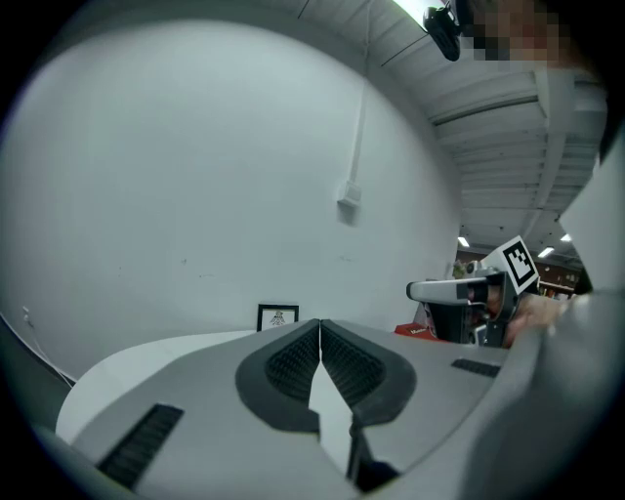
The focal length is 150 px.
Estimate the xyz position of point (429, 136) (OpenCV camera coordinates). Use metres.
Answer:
(1.058, -1.043, 0.958)

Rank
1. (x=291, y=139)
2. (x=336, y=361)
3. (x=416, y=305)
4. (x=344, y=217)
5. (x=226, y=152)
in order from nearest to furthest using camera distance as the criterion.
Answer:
(x=336, y=361) < (x=226, y=152) < (x=291, y=139) < (x=344, y=217) < (x=416, y=305)

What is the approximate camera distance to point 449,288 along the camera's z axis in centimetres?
12.7

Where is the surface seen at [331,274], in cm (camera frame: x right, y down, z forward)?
(7.0, 10.9, 60.7)

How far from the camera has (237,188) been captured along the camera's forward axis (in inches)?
16.25

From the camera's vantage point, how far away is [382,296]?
0.79 meters

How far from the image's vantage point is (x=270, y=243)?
0.48 m

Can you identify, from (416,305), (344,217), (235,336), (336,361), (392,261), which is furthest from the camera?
(416,305)

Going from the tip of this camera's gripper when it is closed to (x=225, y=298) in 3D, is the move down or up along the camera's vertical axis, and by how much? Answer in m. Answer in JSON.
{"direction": "down", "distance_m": 0.109}

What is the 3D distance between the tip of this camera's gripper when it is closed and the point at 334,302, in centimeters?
55.8

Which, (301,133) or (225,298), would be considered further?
(301,133)

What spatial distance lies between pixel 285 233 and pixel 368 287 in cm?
50.6

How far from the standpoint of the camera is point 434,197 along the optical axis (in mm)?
1013

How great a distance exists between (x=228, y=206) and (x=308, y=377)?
470 mm

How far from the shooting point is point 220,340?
365 millimetres

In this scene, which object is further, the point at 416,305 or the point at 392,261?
the point at 416,305

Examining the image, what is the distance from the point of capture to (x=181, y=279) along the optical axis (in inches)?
14.13

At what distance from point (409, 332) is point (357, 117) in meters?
1.05

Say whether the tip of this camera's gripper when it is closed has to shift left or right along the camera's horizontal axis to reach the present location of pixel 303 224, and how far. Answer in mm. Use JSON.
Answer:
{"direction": "left", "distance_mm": 49}

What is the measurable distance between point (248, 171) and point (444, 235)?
5.651 feet

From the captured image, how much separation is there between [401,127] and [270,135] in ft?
3.02

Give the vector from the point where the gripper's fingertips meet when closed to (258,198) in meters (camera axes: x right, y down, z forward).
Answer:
(-0.189, -0.215, 0.336)

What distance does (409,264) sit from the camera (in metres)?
0.90

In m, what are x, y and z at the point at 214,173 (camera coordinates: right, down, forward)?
(-0.307, -0.232, 0.373)

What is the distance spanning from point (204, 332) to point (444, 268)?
6.664ft

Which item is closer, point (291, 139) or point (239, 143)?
point (239, 143)

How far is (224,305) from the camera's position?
16.78 inches
